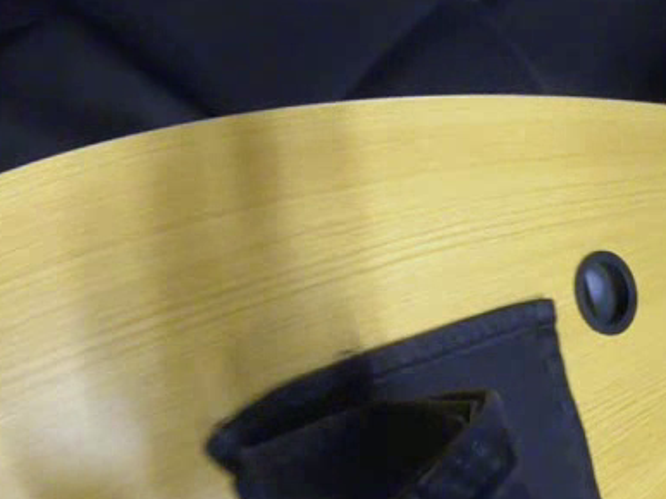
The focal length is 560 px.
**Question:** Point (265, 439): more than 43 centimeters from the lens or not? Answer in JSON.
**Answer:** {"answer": false}

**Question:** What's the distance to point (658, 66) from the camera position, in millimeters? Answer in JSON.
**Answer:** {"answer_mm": 406}

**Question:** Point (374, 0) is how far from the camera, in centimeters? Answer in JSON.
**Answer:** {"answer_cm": 55.9}

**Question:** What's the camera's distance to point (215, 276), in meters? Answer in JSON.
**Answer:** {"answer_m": 0.237}

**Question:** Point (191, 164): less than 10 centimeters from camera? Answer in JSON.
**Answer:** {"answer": false}

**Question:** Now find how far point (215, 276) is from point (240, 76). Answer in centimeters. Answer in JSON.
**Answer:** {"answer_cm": 50.9}

